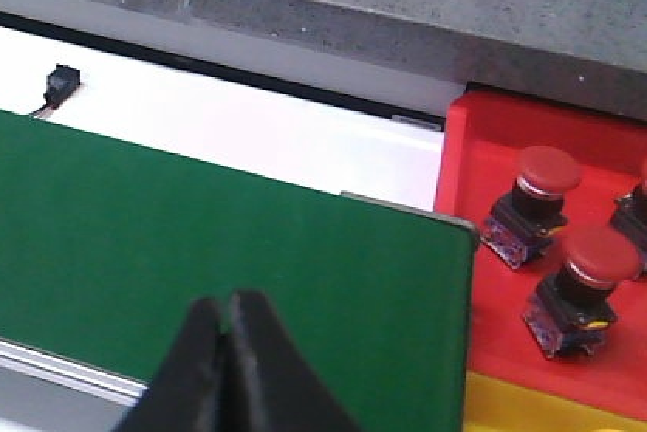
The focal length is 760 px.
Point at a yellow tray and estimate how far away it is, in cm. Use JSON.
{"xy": [522, 431], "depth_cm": 40.3}
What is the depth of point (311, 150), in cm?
56.9
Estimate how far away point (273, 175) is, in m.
0.547
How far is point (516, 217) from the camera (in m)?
0.474
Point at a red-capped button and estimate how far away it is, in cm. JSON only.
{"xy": [548, 171], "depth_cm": 45.1}
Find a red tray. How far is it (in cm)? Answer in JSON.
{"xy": [624, 380], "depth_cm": 43.3}
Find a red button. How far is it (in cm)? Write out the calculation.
Pixel: (604, 256)
Opposite edges: (566, 257), (637, 251)
Size in the image = √((637 − 566)² + (257 − 251)²) = 71 px
True size ≈ 3.7 cm
Depth = focal length × true size / size in the image = 760 × 3.7 / 71 = 39.6 cm
